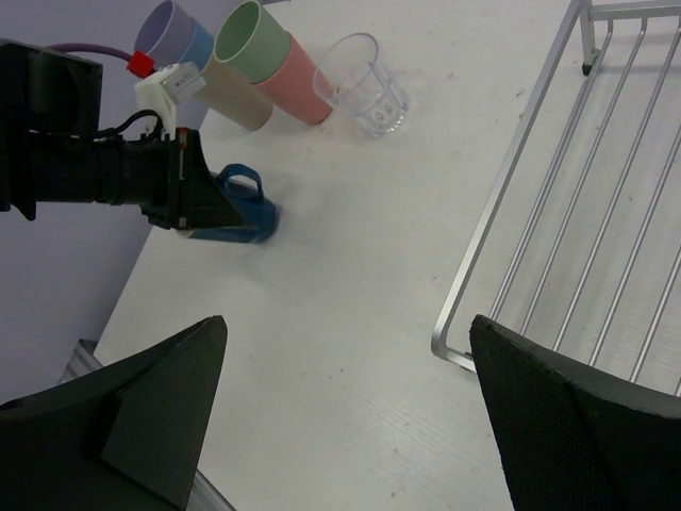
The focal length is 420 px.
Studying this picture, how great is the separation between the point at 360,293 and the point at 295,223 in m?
0.15

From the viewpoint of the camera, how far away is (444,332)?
0.934 feet

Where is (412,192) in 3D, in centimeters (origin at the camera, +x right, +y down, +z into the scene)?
(6.8, -7.5, 45.2)

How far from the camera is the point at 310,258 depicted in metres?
0.50

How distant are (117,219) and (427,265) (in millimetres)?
584

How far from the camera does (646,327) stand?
300 millimetres

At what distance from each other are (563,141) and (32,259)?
0.75 metres

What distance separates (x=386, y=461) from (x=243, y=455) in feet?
0.60

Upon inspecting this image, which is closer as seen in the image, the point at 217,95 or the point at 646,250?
the point at 646,250

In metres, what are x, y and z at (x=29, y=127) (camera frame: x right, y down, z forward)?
(-0.245, -0.104, 0.317)

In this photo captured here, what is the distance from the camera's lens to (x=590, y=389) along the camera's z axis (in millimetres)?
80

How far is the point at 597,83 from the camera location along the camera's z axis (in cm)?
37.8

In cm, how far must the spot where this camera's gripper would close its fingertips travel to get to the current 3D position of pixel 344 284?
31.5

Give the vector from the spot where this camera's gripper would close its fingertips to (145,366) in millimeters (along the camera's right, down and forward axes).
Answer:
(-43, 5, -58)

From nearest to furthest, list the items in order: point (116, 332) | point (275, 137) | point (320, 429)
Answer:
point (320, 429) → point (275, 137) → point (116, 332)

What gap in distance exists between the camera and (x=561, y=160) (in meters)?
0.37

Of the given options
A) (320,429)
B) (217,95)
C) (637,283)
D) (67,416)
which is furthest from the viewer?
(217,95)

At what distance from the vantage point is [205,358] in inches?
4.96

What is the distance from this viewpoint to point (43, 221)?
648 millimetres

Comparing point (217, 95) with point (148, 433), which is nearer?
point (148, 433)

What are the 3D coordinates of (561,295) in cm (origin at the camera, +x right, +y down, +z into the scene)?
(17.3, 2.7, 33.9)

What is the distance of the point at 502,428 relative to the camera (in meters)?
0.12

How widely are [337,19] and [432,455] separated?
60.0 centimetres

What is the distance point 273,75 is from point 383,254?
0.801 ft

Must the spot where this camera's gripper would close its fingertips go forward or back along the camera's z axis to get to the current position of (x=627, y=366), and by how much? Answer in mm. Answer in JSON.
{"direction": "forward", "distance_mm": 149}

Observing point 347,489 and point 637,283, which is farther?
point 347,489

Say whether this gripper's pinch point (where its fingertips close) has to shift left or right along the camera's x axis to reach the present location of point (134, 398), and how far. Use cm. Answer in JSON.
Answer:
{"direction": "left", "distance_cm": 4.2}
